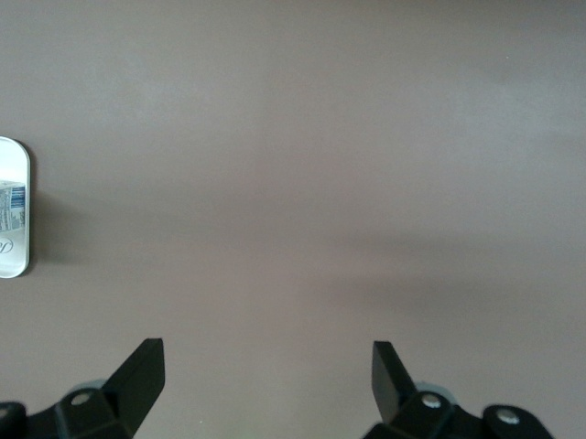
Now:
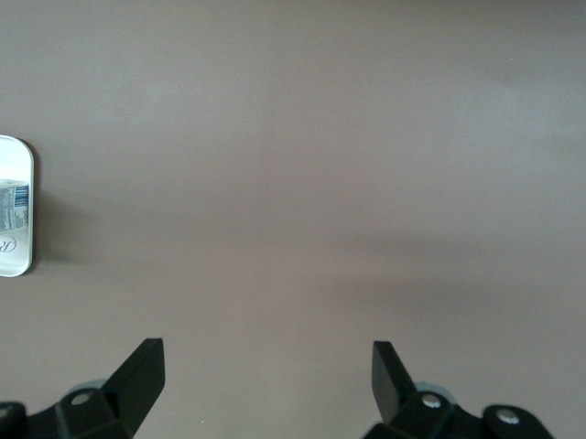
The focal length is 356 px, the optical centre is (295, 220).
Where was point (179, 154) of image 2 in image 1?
[175, 154]
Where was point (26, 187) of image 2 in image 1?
[22, 188]
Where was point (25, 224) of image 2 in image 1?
[21, 225]
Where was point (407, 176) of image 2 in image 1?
[405, 175]
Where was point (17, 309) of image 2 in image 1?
[15, 311]
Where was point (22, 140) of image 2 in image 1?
[18, 141]
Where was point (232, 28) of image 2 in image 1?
[228, 28]
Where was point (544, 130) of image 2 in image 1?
[541, 128]
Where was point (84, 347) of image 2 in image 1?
[82, 349]
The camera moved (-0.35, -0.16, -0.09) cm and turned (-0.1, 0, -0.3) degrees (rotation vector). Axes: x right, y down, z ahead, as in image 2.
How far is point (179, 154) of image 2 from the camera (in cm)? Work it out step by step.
Same point in image 1: (175, 154)
Lens distortion: small
Corrected for the turn = (175, 154) rotated by (0.1, 0, 0.3) degrees = (175, 153)
Disparity in x = 175 - 179 = -4 px, too small to triangulate
Depth by eye ≈ 53.6 cm
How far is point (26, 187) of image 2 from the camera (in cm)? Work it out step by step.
Same point in image 1: (22, 188)
Lens distortion: small
Corrected for the turn = (22, 188) rotated by (0.1, 0, 0.3) degrees = (22, 186)
Disparity in x = 22 - 26 = -4 px, too small to triangulate
Depth by eye ≈ 52.8 cm
